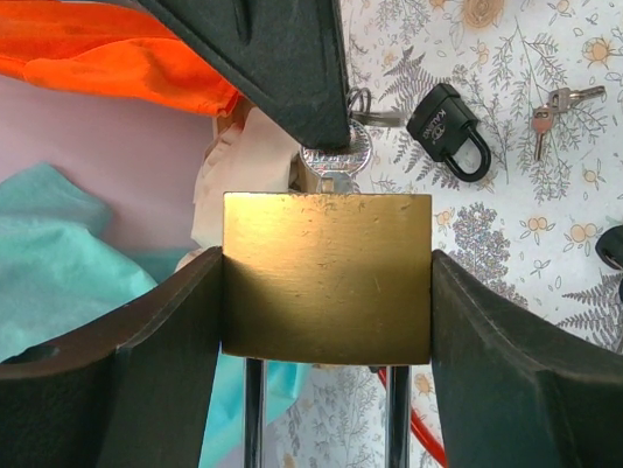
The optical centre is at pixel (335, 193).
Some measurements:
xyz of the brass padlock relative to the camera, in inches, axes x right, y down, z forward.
-0.1, 0.6, 5.1
